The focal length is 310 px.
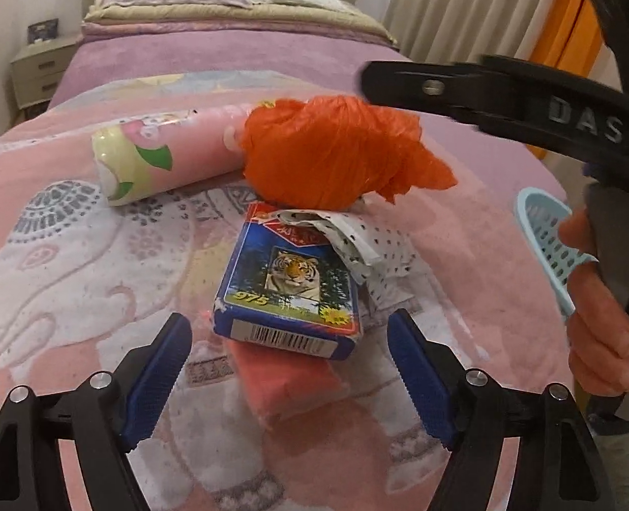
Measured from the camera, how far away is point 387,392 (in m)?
0.153

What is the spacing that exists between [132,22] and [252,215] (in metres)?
1.369

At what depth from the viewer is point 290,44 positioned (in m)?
1.089

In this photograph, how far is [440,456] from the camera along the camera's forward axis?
0.447 feet

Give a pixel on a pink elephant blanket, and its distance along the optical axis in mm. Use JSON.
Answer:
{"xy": [36, 286], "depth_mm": 125}

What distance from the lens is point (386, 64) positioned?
0.102 meters

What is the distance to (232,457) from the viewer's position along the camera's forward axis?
0.382ft

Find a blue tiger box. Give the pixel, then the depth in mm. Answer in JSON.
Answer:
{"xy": [285, 296], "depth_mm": 124}

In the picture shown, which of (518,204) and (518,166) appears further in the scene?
(518,166)

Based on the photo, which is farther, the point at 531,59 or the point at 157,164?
the point at 531,59

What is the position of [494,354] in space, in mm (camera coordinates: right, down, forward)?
(125, 69, 183)

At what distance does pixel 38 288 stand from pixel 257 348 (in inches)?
5.19

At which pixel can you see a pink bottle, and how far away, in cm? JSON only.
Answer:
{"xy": [158, 158], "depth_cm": 15.4}

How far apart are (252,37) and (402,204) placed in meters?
1.237

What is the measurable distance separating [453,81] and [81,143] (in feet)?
0.854

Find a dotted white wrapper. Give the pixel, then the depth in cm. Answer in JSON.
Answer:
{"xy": [361, 245], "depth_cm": 14.4}

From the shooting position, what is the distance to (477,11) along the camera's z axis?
135.8cm

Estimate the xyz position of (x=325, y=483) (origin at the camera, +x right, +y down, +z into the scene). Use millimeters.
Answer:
(7, 108, 119)

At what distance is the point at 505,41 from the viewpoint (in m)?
1.306

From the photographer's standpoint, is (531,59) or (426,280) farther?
(531,59)

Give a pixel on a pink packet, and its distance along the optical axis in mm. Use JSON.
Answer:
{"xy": [290, 382], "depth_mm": 123}

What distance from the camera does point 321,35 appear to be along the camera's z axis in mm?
1331

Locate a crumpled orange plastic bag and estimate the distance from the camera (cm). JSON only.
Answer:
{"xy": [331, 153], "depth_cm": 15.3}
